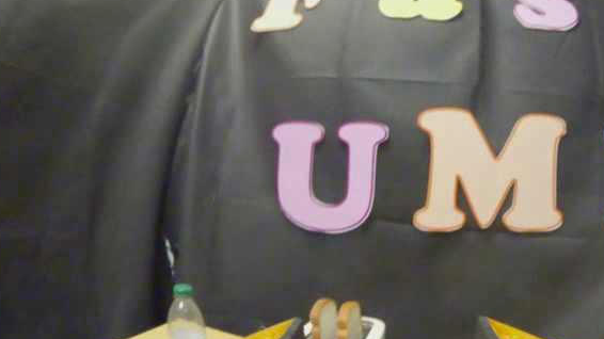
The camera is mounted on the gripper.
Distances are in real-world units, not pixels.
**Say how far the spot at <480, 311> is from the spot at <505, 218>.**
Close to 0.26 m.

**In this picture, how far from the camera is the spot at <508, 46>?**
Looks like 0.74 m.

**Of the spot at <480, 311> and the spot at <193, 148>, which is a longer way from the camera?**
The spot at <193, 148> is farther.

**Depth estimate for the spot at <211, 197>, please.**
Approximately 0.99 m.

